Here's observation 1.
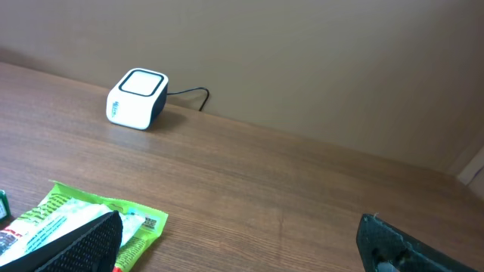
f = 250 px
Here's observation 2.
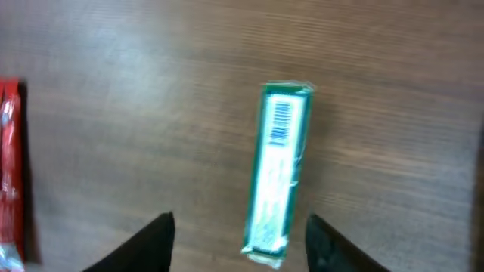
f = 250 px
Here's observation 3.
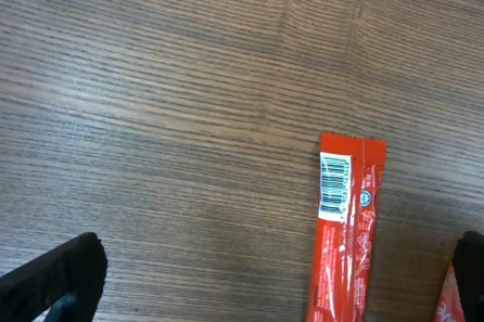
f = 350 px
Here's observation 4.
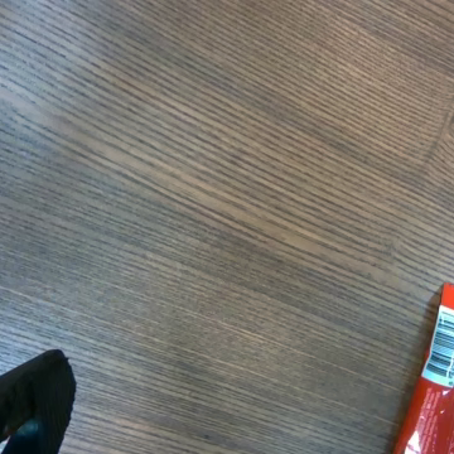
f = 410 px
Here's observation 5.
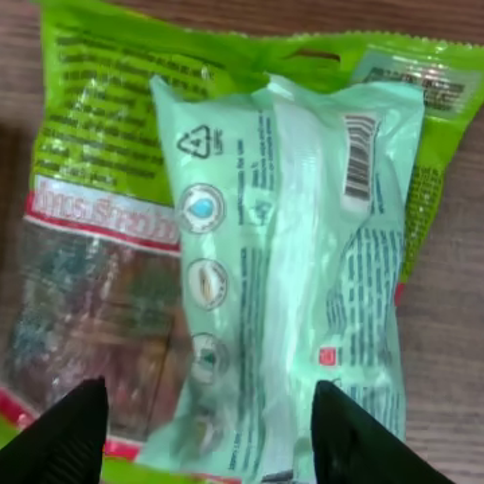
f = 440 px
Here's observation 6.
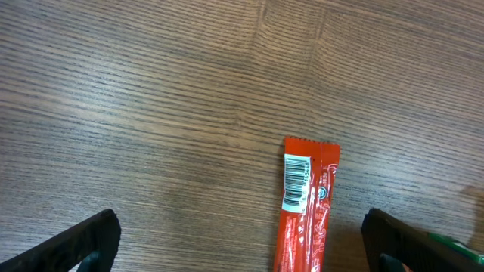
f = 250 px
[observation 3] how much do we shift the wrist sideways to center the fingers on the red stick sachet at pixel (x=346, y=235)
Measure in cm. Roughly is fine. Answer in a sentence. My estimate is 3cm to the right.
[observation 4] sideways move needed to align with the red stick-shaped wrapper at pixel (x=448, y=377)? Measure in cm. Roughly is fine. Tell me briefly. Probably 7cm to the right.
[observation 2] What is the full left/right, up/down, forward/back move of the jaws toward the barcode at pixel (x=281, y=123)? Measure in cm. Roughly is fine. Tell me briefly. Looks like 2cm to the right, 3cm up and 4cm forward.
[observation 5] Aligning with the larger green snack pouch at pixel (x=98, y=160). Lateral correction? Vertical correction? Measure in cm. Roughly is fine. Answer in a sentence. Slide 3cm to the left and 4cm up.
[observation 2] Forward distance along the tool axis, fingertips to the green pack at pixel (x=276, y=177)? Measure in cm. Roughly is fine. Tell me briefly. 3cm or so.
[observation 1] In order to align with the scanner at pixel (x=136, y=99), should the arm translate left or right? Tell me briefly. left
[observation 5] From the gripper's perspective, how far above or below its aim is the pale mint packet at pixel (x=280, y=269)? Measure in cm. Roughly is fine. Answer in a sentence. Moving 2cm up aligns it.
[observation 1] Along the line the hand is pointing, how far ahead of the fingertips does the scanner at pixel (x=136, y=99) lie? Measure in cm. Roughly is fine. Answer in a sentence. The scanner at pixel (x=136, y=99) is 38cm ahead.
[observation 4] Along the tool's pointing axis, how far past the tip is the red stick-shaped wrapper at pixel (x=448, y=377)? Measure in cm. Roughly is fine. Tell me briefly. Around 6cm to go.
